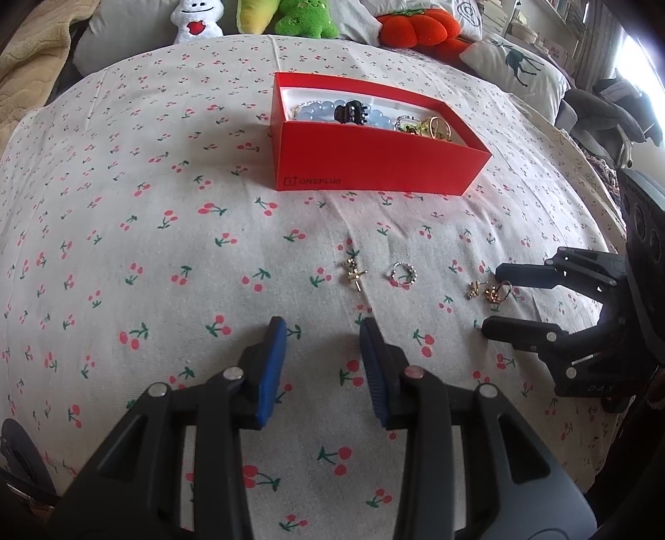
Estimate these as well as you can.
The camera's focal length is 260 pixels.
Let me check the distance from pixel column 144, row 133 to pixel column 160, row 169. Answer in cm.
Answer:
Roughly 7.9 cm.
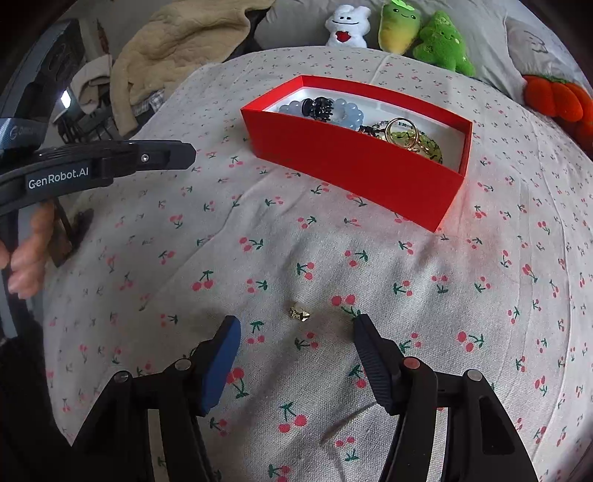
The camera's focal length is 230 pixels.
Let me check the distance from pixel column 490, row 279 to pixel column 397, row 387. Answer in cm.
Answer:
Roughly 11.1 cm.
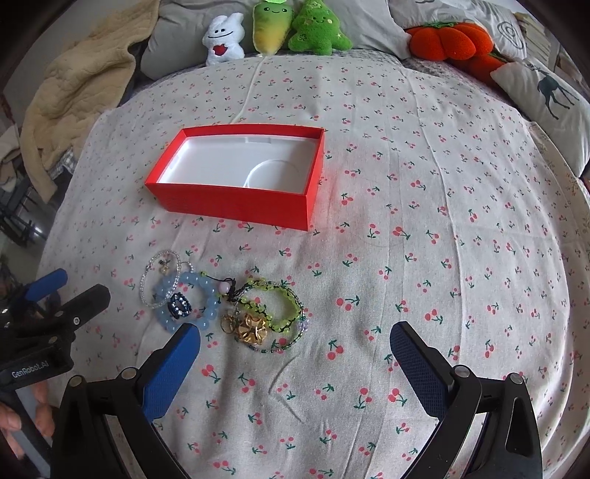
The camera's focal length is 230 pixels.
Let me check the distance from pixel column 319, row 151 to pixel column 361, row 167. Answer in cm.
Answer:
Roughly 7.1 cm.
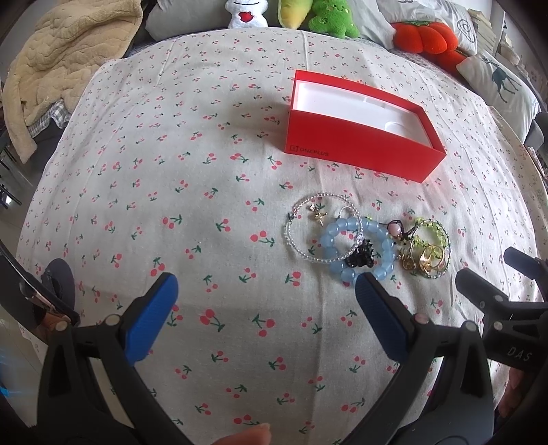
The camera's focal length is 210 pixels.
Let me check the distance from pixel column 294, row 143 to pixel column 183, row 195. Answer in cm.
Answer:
Roughly 11.9 cm.
